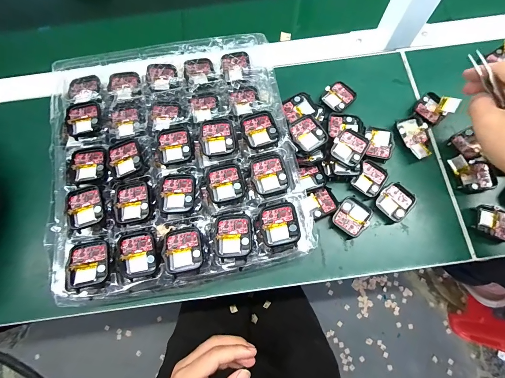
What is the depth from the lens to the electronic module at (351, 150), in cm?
33.0
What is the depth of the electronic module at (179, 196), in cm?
28.4
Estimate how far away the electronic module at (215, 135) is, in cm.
30.3
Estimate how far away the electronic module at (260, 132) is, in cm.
30.2
